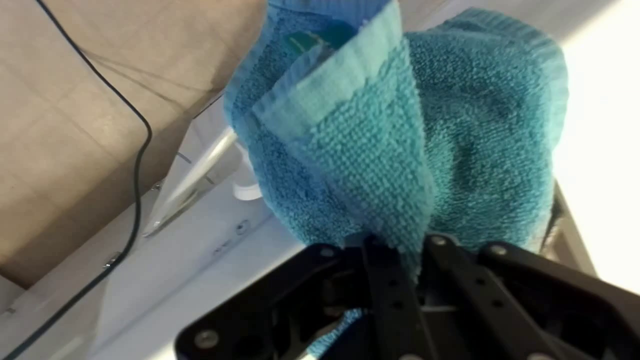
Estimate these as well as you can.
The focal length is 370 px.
(1) What's the camera's distance to the towel @ <370, 150>? Answer in a sentence.
Solution: Measured from the camera, the towel @ <370, 150> is 12.7cm away.
(2) How far is the surface at <15, 194> from me, looking through this camera? Answer in a sentence.
Solution: In this image, the depth of the surface at <15, 194> is roughly 103.5cm.
(3) How far apart, point to point, are the towel @ <370, 150> and the surface at <245, 45>? Answer in a sentence.
Solution: A string stretched from the towel @ <370, 150> to the surface at <245, 45> would measure 99.3cm.
(4) What's the distance from my viewpoint to the surface at <82, 215>? Answer in a sentence.
Solution: The estimated depth of the surface at <82, 215> from the camera is 109.7cm.
(5) Judge whether the surface at <3, 304> lies more than 50cm away from the camera. Write 1 for yes and 0 for no.
Solution: 1
